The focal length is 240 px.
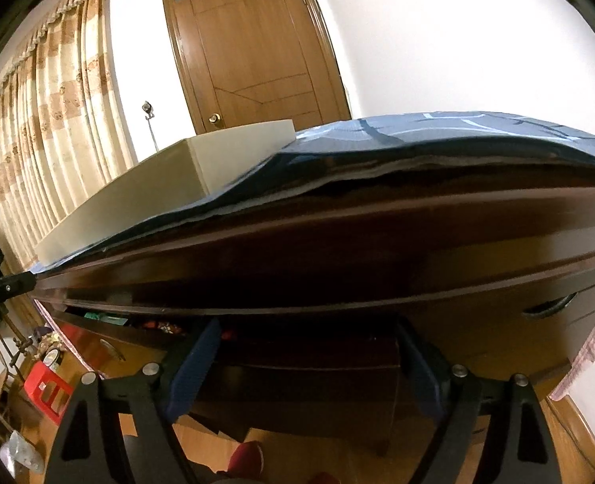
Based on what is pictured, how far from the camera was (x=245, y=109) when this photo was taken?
1281 millimetres

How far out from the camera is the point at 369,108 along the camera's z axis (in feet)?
3.784

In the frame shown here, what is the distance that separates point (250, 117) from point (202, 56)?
53.4 cm

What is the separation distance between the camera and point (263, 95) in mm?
1262

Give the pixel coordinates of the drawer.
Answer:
(102,329)

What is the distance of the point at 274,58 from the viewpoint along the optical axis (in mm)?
1165

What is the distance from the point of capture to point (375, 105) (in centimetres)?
107.4

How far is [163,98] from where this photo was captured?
44.81 inches

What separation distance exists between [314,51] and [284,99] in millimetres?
390

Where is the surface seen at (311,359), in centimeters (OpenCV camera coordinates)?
(0.6, 4.7, 9.0)

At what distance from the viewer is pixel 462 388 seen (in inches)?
2.24

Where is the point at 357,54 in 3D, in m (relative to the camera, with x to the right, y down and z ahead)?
(0.306, -0.999, 0.983)

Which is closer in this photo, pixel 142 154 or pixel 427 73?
pixel 427 73

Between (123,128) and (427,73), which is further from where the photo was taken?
(123,128)

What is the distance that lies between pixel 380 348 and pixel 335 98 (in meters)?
1.576

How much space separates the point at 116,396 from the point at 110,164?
5.133 feet

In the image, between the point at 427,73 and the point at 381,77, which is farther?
the point at 381,77

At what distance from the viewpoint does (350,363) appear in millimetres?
84
